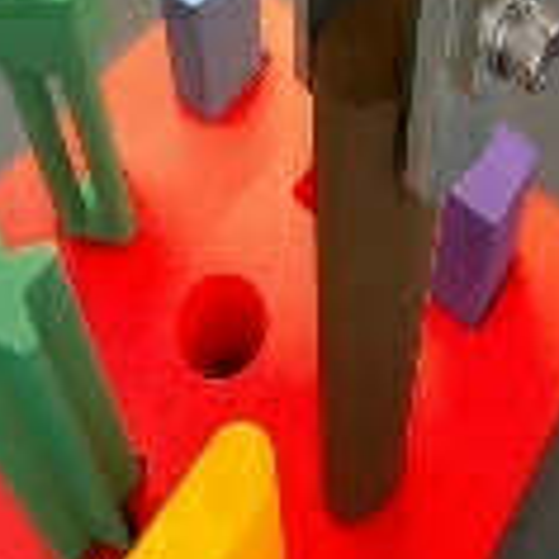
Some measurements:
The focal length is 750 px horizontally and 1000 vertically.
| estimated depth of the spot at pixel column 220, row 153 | 32.7 centimetres |
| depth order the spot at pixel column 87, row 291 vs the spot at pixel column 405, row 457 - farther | The spot at pixel column 87, row 291 |
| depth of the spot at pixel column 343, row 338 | 18.8 centimetres |
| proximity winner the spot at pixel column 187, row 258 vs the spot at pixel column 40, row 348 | The spot at pixel column 40, row 348 |
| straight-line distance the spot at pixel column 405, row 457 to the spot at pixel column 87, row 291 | 13.6 centimetres |
